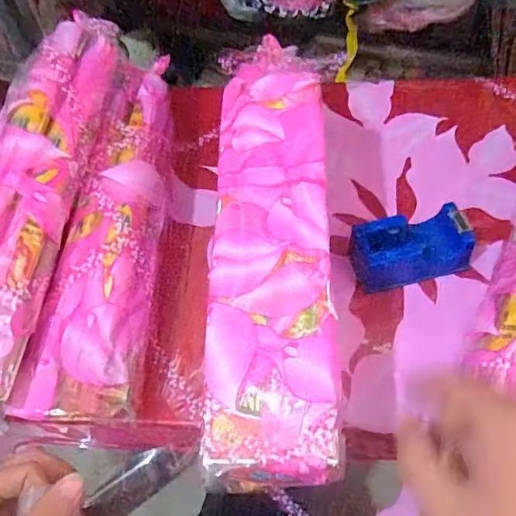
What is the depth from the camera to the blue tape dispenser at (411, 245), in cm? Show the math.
Edge pixels: (350, 263), (473, 231)
Actual size across the line of sight ≈ 11.7 cm
Apparent size = sqrt((473 - 350)^2 + (263 - 231)^2) = 127 px
Focal length ≈ 510 px
Distance from the camera = focal length * actual size / apparent size = 510 * 11.7 / 127 = 47.0 cm
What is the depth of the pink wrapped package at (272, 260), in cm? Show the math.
Edge pixels: (269, 34), (269, 486)
Actual size across the line of sight ≈ 33.8 cm
Apparent size = 486 - 34 = 452 px
Distance from the camera = focal length * actual size / apparent size = 510 * 33.8 / 452 = 38.1 cm
